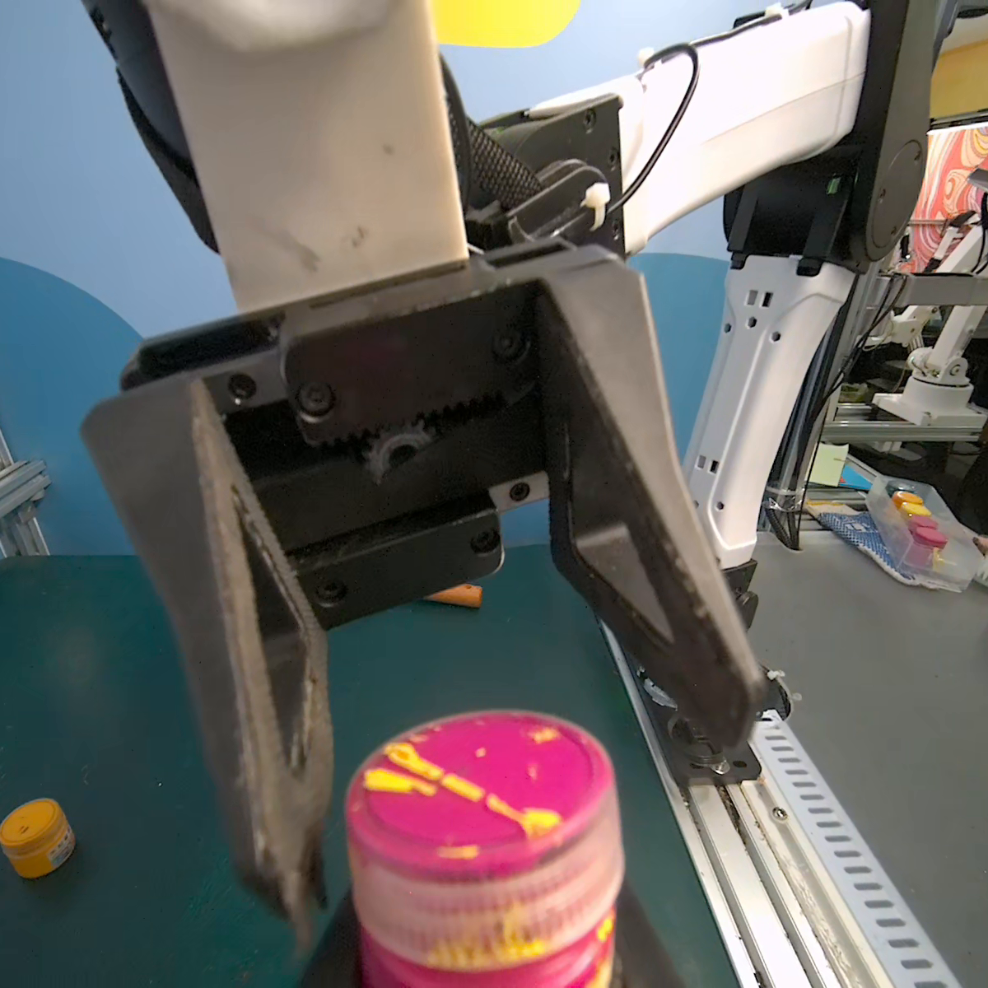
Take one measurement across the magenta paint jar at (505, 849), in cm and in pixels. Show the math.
Real span ≈ 3.3 cm
Opposite edges: (349, 849), (622, 849)
Span in the image = 622 - 349 = 273 px
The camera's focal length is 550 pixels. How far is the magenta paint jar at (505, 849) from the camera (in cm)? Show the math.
Distance from the camera = focal length * real span / span in the image = 550 * 3.3 / 273 = 6.6 cm
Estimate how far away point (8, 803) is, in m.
0.40
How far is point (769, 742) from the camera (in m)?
0.47
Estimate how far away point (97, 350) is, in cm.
60.5
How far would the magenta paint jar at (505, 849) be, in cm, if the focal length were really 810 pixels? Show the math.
Distance from the camera = focal length * real span / span in the image = 810 * 3.3 / 273 = 9.8 cm
